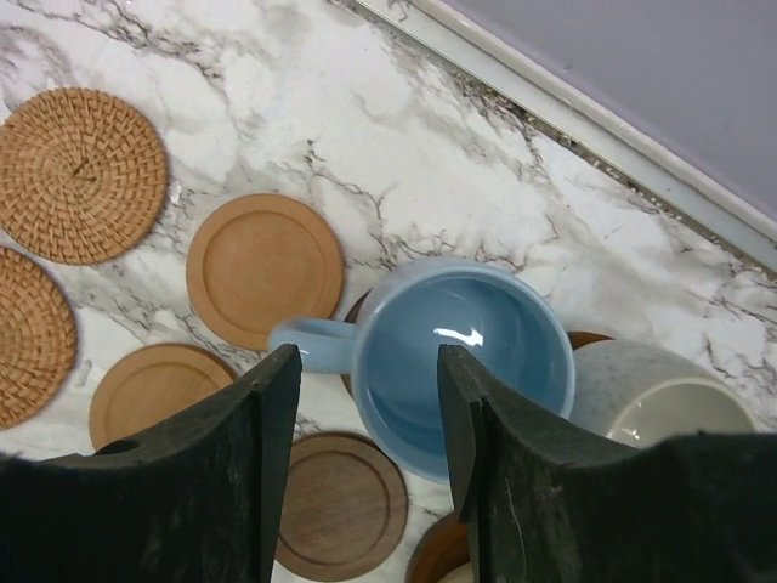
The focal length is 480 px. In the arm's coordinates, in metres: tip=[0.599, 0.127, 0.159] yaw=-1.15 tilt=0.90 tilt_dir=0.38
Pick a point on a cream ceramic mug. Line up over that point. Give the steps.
Cream ceramic mug: at (640, 395)
Where the gripper would land: (366, 340)
Gap right in the picture: about 0.114 m
Gap up in the picture: about -0.025 m
Picture right, in the arm's axes = (cos(yaw), sin(yaw)) = (cos(-1.15), sin(-1.15)) = (0.408, -0.913)
Picture up, in the arm's axes = (-sin(yaw), cos(yaw)) = (0.913, 0.408)
Move = gap right * picture right + gap up * picture up = 0.114 * (0.408, -0.913) + (-0.025) * (0.913, 0.408) = (0.024, -0.114) m
New position = tip + move = (0.599, 0.127) + (0.024, -0.114) = (0.623, 0.013) m
Length of the move = sqrt(0.024^2 + (-0.114)^2) = 0.116 m
Lined up before the move (within 0.02 m)? 0.116 >= 0.02, so no
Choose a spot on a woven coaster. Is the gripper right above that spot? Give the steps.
Woven coaster: at (81, 157)
Where the gripper would land: (366, 340)
Gap right in the picture: about -0.159 m
Gap up in the picture: about 0.100 m
Picture right, in the arm's axes = (cos(yaw), sin(yaw)) = (cos(-1.15), sin(-1.15)) = (0.408, -0.913)
Picture up, in the arm's axes = (-sin(yaw), cos(yaw)) = (0.913, 0.408)
Move = gap right * picture right + gap up * picture up = -0.159 * (0.408, -0.913) + 0.100 * (0.913, 0.408) = (0.026, 0.186) m
New position = tip + move = (0.599, 0.127) + (0.026, 0.186) = (0.625, 0.313) m
Length of the move = sqrt(0.026^2 + 0.186^2) = 0.188 m
Lined up (within 0.02 m)? 0.188 >= 0.02, so no
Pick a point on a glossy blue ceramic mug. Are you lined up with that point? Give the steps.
Glossy blue ceramic mug: at (435, 303)
Where the gripper would land: (366, 340)
Gap right in the picture: about 0.040 m
Gap up in the picture: about 0.015 m
Picture right, in the arm's axes = (cos(yaw), sin(yaw)) = (cos(-1.15), sin(-1.15)) = (0.408, -0.913)
Picture up, in the arm's axes = (-sin(yaw), cos(yaw)) = (0.913, 0.408)
Move = gap right * picture right + gap up * picture up = 0.040 * (0.408, -0.913) + 0.015 * (0.913, 0.408) = (0.030, -0.030) m
New position = tip + move = (0.599, 0.127) + (0.030, -0.030) = (0.629, 0.097) m
Length of the move = sqrt(0.030^2 + (-0.030)^2) = 0.042 m
Lined up (within 0.02 m)? 0.042 >= 0.02, so no
